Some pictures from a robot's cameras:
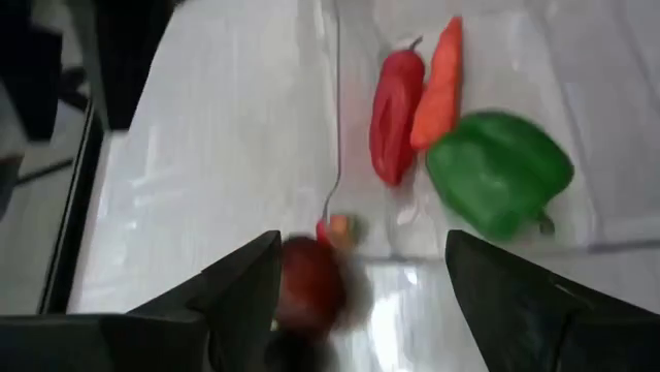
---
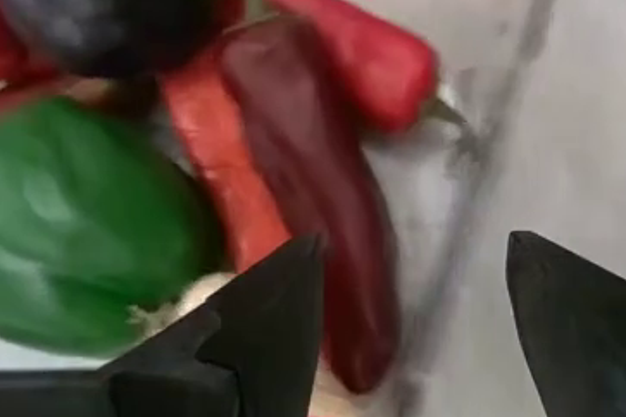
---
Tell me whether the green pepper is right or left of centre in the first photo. right
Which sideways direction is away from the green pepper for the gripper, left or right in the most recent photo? right
